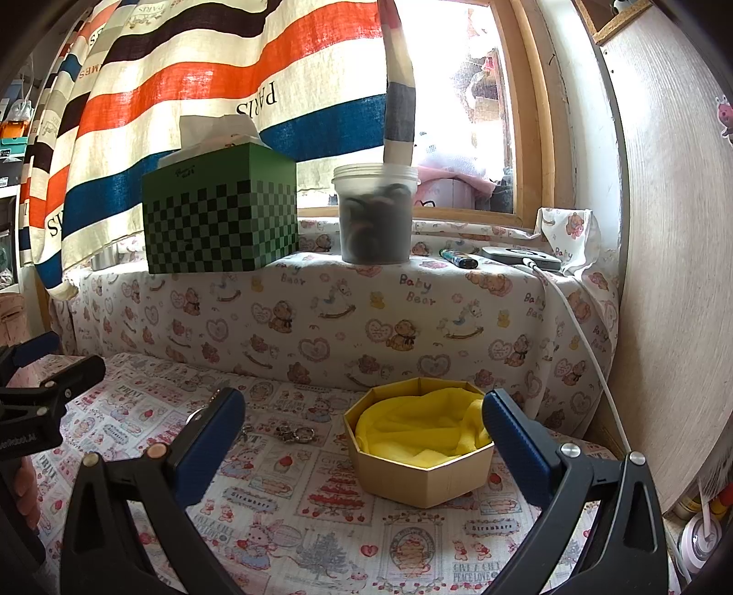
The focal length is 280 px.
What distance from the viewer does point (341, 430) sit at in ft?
0.822

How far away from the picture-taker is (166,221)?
0.840 ft

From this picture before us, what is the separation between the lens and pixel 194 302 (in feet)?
1.020

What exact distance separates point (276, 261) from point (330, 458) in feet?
0.704

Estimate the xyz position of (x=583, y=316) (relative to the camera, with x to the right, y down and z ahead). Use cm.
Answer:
(24.4, 0.8, 24.3)

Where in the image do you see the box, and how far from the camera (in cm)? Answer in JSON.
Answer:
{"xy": [421, 475], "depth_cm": 14.6}

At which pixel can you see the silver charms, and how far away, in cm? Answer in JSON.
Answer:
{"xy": [296, 433], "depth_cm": 24.0}

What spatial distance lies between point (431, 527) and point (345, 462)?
9.3cm

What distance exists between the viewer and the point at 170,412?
240 millimetres

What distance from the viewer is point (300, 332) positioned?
301 millimetres

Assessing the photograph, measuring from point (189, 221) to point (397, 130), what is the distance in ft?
0.790

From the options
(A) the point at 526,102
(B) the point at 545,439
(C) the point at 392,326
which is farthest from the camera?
(A) the point at 526,102

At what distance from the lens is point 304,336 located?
302 mm

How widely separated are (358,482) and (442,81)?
23.16 inches

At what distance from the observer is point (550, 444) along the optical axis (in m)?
0.064

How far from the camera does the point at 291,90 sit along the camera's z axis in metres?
0.265

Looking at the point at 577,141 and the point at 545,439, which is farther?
the point at 577,141

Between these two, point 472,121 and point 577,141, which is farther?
point 472,121

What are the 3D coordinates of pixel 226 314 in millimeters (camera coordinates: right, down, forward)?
(-167, 6, 310)
